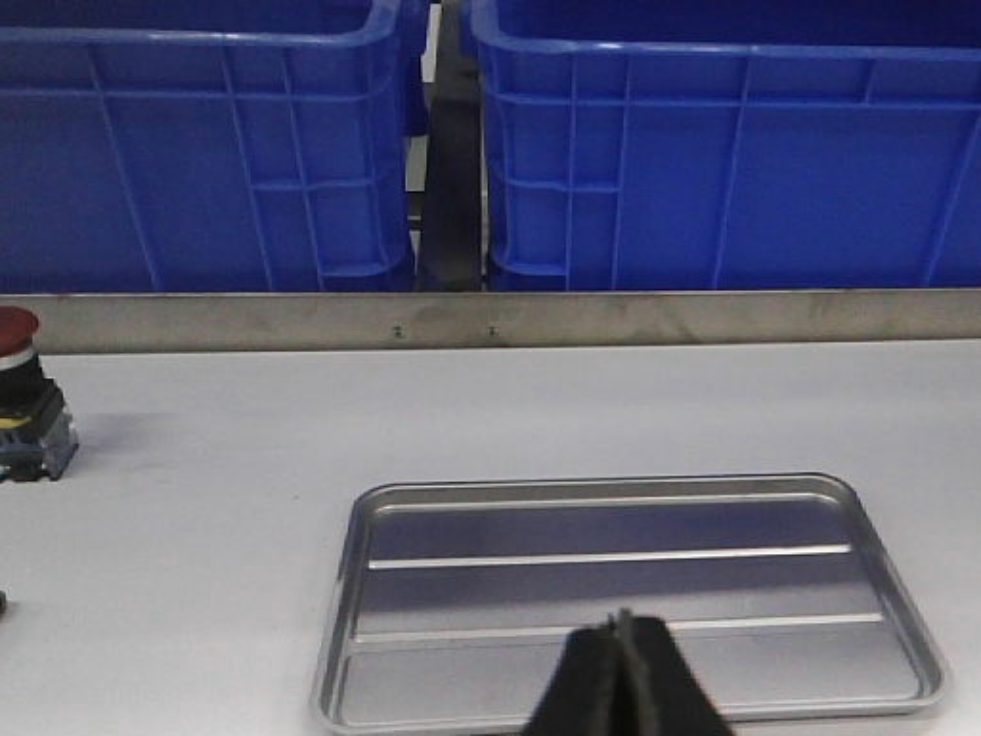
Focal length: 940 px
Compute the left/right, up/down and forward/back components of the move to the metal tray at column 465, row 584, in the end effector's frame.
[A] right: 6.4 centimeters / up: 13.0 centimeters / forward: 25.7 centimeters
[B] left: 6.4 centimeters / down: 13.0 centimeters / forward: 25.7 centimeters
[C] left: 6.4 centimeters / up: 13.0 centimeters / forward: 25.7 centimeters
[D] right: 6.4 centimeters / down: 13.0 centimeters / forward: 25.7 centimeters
[B] left: 6.4 centimeters / down: 13.0 centimeters / forward: 25.7 centimeters

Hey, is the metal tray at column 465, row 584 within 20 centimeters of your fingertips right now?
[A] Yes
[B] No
[B] No

